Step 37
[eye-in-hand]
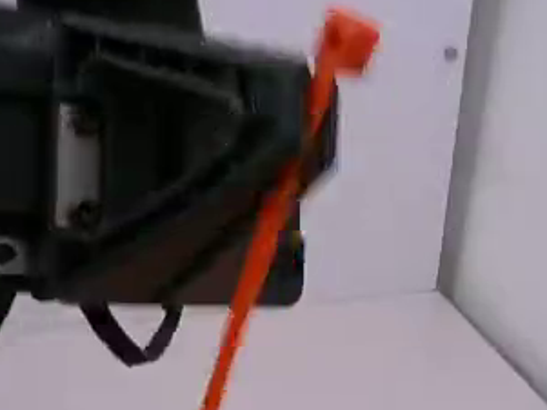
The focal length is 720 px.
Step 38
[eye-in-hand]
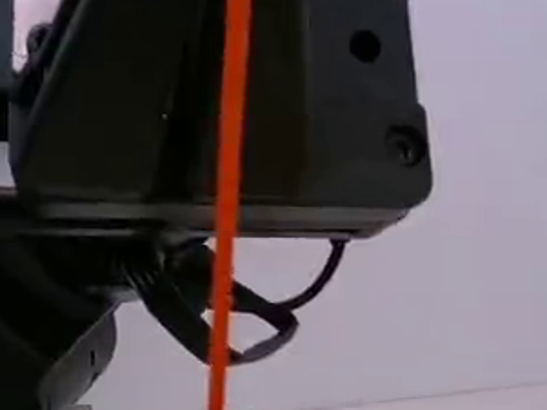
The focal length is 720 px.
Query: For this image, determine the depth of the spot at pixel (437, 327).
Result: 79.6 cm
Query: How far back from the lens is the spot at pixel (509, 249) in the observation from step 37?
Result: 84.1 cm
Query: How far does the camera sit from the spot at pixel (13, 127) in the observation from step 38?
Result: 10.6 cm
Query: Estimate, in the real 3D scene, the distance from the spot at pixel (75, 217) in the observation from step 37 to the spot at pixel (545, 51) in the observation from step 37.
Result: 71.3 cm
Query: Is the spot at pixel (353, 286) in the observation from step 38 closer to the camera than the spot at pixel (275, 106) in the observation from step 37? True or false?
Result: false
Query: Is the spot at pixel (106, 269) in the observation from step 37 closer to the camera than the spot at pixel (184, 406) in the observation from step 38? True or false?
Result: true
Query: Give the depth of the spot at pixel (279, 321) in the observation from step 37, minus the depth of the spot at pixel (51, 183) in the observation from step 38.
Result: 75.9 cm
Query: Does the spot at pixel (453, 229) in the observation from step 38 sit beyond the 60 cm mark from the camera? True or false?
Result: true
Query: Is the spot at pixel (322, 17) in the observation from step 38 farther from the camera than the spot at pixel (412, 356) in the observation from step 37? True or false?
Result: false
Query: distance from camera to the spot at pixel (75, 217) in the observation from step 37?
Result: 16.0 cm
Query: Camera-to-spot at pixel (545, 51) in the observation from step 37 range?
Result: 77.6 cm
